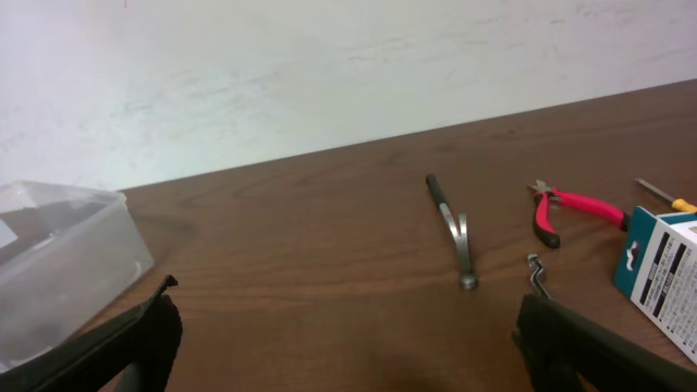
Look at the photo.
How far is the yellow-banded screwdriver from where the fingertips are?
374 millimeters.
